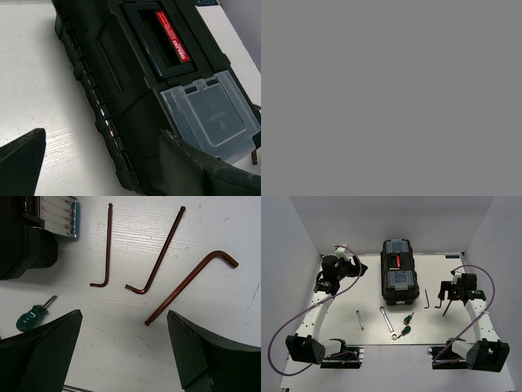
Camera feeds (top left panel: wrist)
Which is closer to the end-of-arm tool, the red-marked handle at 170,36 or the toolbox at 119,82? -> The toolbox
